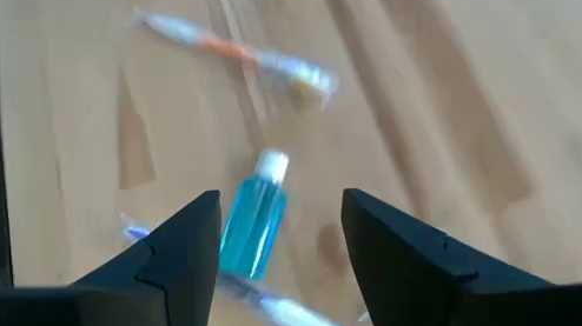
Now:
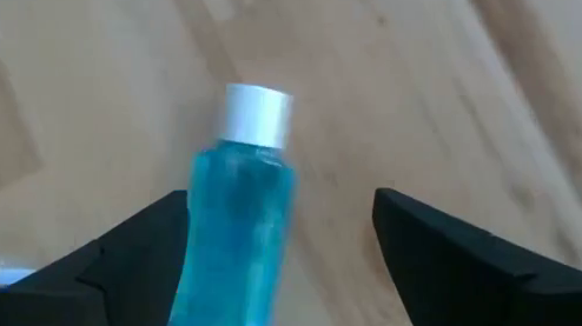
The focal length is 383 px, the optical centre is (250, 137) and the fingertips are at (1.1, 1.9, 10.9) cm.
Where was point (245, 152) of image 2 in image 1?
[267, 183]
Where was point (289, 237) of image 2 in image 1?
[279, 230]
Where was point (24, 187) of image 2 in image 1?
[142, 189]
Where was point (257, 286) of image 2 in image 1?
[261, 251]
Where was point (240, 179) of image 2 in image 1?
[263, 195]
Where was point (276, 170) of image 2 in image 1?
[280, 193]
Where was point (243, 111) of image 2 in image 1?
[268, 162]
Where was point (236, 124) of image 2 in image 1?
[264, 168]
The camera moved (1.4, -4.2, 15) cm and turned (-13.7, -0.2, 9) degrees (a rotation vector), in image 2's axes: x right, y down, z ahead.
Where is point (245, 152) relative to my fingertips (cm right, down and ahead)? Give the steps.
Same point in image 1: (267, 183)
Lens distortion: small
Without the rotation = (267, 183) rotated by (13.7, 0.2, -9) degrees = (268, 88)
Parallax in y = 88 - 152 = -64 px
Pixels from centre = 88 - 137 = -49 px
Depth = (focal length * move down - pixels from centre * move ahead) / parallax = (383 * (-4.2) - (-49) * 15) / (-64) = (-1608.6 - (-735)) / (-64) = -873.6 / (-64) = 13.7 cm
Right of the camera = (x - centre x) * depth / focal length = (245 - 250) * 13.7 / 383 = -0.2 cm
Down from the camera = (y - centre y) * depth / focal length = (152 - 137) * 13.7 / 383 = 0.5 cm
From the fingertips = (right, down, depth) - fingertips = (-0.2, 0.5, 13.7) - (1.1, 1.9, 10.9) = (-1.3, -1.4, 2.8) cm
Between the fingers? no
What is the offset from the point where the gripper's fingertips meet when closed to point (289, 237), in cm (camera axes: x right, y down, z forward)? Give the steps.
Same point in image 1: (279, 230)
Lens distortion: small
Without the rotation = (279, 230) rotated by (13.7, 0.2, -9) degrees = (286, 131)
Parallax in y = 131 - 237 = -106 px
Pixels from centre = 131 - 137 = -6 px
Depth = (focal length * move down - pixels from centre * move ahead) / parallax = (383 * (-4.2) - (-6) * 15) / (-106) = (-1608.6 - (-90)) / (-106) = -1518.6 / (-106) = 14.3 cm
Right of the camera = (x - centre x) * depth / focal length = (289 - 250) * 14.3 / 383 = 1.5 cm
Down from the camera = (y - centre y) * depth / focal length = (237 - 137) * 14.3 / 383 = 3.7 cm
From the fingertips = (right, down, depth) - fingertips = (1.5, 3.7, 14.3) - (1.1, 1.9, 10.9) = (0.4, 1.8, 3.4) cm
Between the fingers? no
